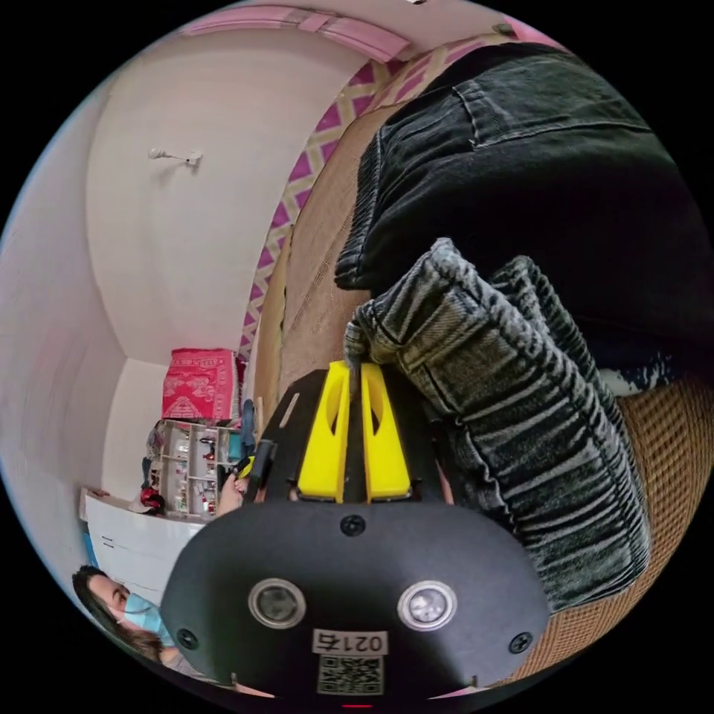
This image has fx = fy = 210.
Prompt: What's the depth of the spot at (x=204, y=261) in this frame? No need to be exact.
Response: 70in.

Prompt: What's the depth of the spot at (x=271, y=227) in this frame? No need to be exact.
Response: 67in.

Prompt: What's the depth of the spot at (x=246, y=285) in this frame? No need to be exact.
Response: 86in.

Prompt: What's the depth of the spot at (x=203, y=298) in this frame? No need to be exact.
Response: 86in.

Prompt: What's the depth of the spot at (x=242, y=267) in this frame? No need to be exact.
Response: 79in.

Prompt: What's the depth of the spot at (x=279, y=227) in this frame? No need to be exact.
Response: 68in.

